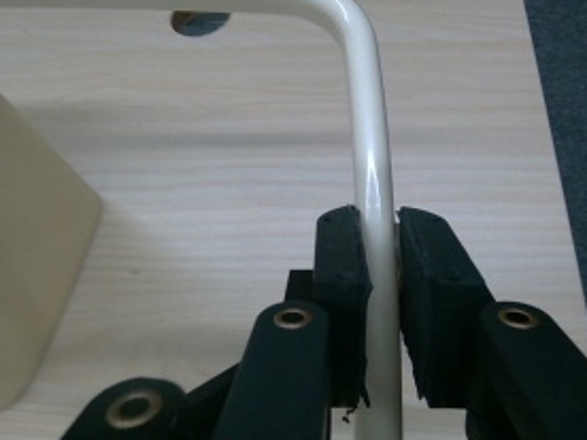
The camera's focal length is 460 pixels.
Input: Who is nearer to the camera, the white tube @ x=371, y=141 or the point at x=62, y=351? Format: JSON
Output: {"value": "white tube @ x=371, y=141"}
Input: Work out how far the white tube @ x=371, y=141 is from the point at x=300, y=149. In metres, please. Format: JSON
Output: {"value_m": 0.198}
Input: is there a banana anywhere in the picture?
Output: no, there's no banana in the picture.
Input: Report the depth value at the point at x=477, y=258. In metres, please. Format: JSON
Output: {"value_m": 0.249}
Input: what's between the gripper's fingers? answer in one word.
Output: tube
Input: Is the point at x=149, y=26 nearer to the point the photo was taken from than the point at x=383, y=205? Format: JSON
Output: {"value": false}
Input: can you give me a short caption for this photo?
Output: black gripper at a bent white tube
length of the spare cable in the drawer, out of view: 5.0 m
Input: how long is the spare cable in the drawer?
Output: the spare cable is 5.0 m long.
